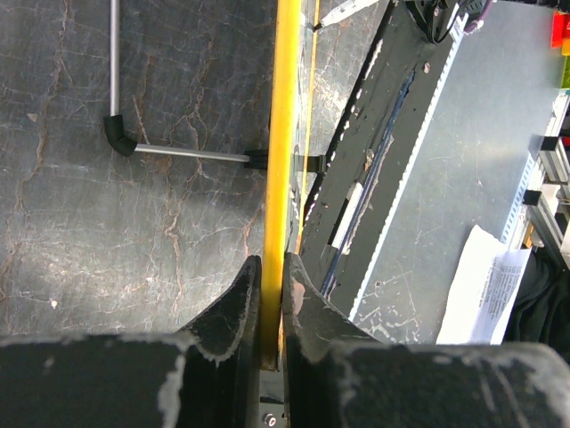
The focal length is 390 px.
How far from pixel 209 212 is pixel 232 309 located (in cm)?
19.6

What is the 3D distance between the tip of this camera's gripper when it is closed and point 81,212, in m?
0.138

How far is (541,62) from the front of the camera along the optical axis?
0.669m

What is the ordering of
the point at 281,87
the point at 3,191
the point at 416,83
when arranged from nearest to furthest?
the point at 281,87, the point at 3,191, the point at 416,83

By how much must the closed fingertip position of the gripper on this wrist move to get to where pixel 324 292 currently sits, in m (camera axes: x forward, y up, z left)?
(0.230, -0.058, -0.044)

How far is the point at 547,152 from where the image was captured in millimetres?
732

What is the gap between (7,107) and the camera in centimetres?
19.1

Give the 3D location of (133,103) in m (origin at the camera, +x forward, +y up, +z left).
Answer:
(0.232, 0.067, 0.093)

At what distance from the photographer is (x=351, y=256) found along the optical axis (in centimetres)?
39.8

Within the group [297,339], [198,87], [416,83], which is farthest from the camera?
[416,83]

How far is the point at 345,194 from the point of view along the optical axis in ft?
1.248

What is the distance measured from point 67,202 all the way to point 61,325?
75 mm

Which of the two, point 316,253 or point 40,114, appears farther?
point 316,253

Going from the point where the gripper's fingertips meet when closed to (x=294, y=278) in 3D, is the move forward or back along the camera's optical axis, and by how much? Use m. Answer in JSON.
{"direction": "back", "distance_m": 0.034}

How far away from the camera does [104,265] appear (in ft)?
0.778

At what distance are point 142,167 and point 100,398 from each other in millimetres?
229

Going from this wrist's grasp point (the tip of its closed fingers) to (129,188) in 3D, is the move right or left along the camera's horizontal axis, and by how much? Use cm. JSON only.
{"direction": "left", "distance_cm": 9.2}

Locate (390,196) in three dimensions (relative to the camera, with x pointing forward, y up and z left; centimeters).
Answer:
(42.8, 1.9, -11.6)

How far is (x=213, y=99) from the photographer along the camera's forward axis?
0.878 ft

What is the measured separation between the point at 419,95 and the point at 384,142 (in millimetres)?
80

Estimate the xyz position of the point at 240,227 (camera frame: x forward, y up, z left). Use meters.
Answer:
(0.303, -0.011, 0.036)

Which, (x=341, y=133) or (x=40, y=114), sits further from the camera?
(x=341, y=133)

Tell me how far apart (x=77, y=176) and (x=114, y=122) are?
3.8 centimetres

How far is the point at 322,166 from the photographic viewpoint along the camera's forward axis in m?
0.311

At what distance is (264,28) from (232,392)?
0.935 ft

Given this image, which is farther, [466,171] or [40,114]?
[466,171]

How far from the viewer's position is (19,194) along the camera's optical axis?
0.659 ft
